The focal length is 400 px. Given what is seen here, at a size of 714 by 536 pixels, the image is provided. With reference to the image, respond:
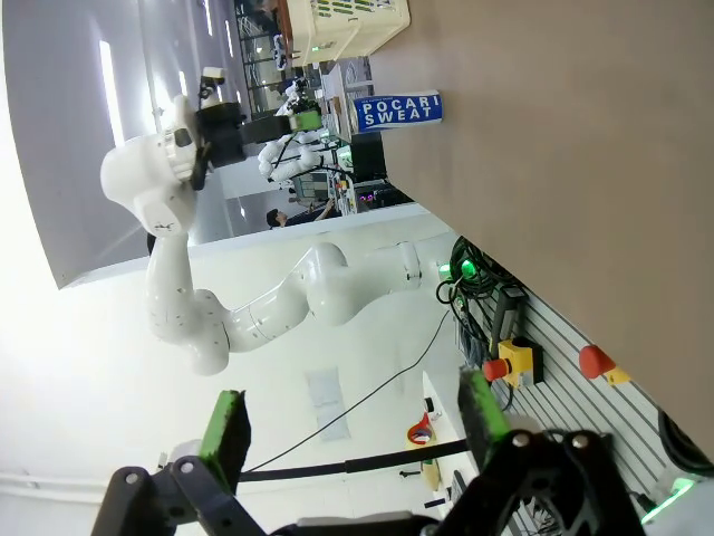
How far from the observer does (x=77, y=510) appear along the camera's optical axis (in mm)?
2017

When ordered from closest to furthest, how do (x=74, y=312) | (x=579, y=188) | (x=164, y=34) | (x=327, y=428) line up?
(x=579, y=188), (x=327, y=428), (x=74, y=312), (x=164, y=34)

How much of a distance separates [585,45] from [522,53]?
0.311ft

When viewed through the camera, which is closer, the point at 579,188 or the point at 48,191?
the point at 579,188

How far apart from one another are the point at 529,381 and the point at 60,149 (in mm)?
2501

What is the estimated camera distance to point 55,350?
5.506 feet

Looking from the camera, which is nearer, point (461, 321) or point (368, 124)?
point (368, 124)

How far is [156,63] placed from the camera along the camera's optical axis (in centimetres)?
307.8

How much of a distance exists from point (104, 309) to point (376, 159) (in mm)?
1806

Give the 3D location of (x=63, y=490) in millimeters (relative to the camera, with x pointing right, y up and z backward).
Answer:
(-2128, -1559, -2007)

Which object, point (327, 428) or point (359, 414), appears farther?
point (359, 414)

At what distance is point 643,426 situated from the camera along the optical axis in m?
0.395

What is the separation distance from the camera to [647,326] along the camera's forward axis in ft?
0.788

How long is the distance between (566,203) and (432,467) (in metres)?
1.279

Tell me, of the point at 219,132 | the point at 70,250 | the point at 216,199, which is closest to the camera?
the point at 219,132

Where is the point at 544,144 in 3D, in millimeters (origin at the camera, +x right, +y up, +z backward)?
(176, 122, -333)

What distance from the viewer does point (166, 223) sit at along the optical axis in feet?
1.835

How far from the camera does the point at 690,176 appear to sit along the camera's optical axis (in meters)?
0.176

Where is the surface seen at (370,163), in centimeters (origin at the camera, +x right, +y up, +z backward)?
(8.5, 70.4, -246.9)

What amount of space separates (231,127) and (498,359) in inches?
25.50

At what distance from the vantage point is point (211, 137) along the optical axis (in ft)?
1.688

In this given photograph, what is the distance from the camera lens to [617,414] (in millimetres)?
454

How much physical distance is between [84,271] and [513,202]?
7.624 feet
